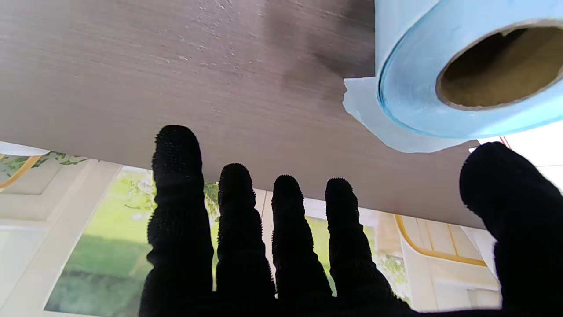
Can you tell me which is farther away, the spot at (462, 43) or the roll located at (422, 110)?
the roll located at (422, 110)
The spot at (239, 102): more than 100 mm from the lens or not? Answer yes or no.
yes
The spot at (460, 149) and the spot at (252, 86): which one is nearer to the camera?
the spot at (252, 86)
